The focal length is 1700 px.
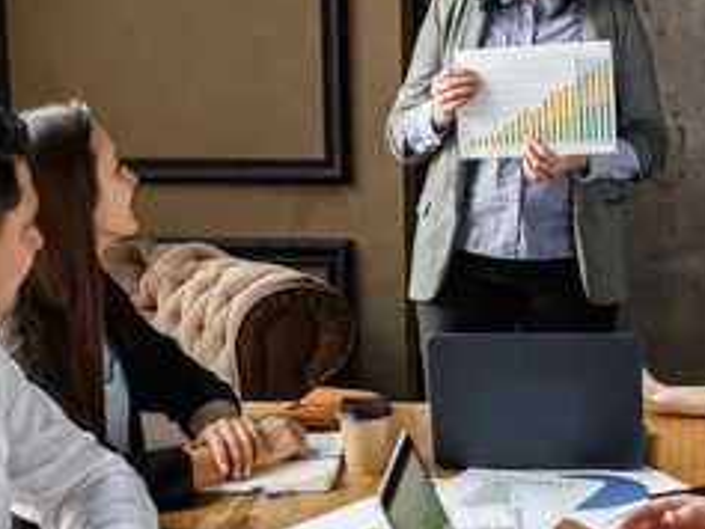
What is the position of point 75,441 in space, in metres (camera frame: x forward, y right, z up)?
(2.30, -0.37, -0.23)

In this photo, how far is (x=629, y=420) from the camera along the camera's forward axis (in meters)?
2.37

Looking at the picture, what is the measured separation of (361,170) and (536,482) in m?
2.32

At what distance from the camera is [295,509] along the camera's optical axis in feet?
7.51

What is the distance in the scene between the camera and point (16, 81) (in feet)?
15.3

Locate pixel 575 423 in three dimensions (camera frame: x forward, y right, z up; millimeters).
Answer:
(2376, 314, -224)

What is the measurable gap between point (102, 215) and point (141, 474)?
0.46m

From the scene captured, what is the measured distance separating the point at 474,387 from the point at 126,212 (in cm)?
64

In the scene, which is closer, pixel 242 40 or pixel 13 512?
pixel 13 512

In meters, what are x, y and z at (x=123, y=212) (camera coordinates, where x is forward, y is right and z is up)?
(2.66, -0.35, 0.08)

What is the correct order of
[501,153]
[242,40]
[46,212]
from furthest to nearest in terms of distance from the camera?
[242,40] > [501,153] > [46,212]

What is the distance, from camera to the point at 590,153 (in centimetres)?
356

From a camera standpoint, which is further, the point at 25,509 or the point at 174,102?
the point at 174,102

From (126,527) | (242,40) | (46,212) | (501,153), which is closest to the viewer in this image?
(126,527)

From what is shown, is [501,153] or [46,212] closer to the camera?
[46,212]

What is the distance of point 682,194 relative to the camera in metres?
4.80

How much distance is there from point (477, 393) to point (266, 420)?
35cm

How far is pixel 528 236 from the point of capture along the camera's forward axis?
12.3ft

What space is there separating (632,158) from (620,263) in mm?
245

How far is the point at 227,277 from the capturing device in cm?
411

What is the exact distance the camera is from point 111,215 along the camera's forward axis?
2631 mm

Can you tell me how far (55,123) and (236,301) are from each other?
4.87 ft

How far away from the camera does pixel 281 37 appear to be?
4541 millimetres
